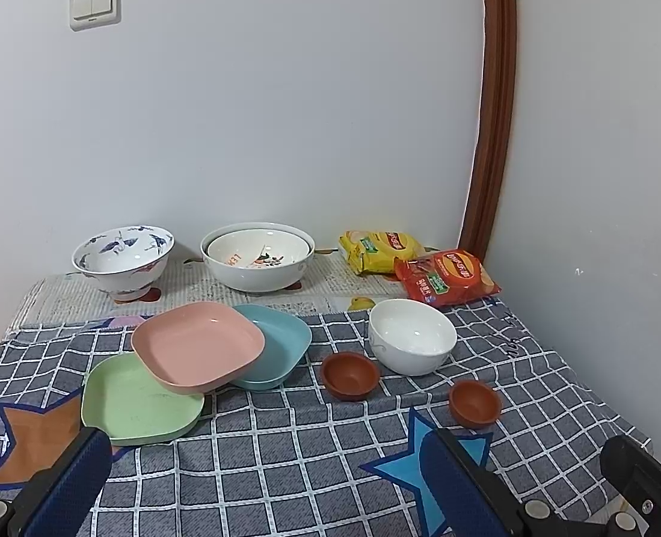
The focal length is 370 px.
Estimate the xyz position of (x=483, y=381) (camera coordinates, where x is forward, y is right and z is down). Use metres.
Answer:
(0.465, 0.216, 0.146)

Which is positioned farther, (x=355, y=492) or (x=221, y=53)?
(x=221, y=53)

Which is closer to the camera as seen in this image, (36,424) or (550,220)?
(36,424)

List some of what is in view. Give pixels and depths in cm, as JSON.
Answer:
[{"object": "overlapping plates", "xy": [198, 350], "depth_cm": 42.2}, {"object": "checked tablecloth", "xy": [273, 486], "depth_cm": 30.8}]

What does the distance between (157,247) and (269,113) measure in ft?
1.059

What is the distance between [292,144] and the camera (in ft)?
2.232

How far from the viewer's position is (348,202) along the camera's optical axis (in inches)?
30.46

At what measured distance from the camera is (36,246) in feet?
1.858

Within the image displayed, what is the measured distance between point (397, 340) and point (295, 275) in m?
0.192

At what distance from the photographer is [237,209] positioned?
699mm

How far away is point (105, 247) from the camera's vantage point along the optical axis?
1.947ft

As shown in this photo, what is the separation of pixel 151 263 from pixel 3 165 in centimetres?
39.3

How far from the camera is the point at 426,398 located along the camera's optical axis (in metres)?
0.421

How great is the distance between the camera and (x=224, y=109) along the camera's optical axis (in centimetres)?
61.0

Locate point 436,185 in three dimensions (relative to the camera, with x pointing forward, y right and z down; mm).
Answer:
(827, 249, -196)

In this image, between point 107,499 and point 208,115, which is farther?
point 208,115

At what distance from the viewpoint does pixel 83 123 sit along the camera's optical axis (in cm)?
52.1

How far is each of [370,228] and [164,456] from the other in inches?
24.89
